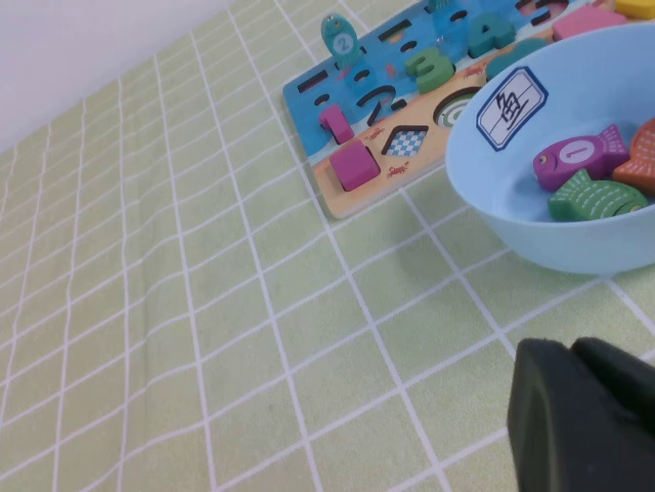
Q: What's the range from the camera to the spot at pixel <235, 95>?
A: About 20.9 in from the camera.
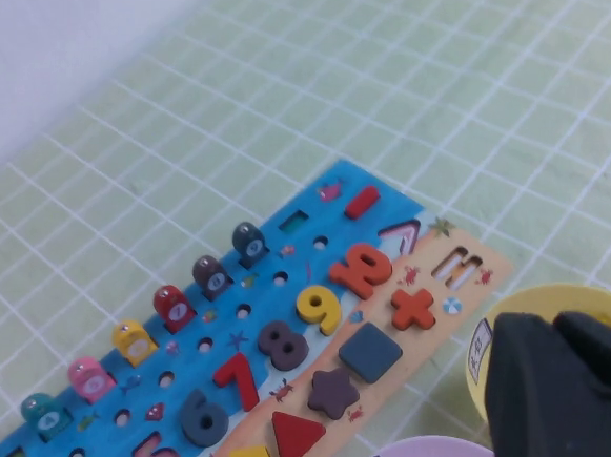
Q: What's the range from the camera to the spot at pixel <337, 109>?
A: About 24.3 in from the camera.
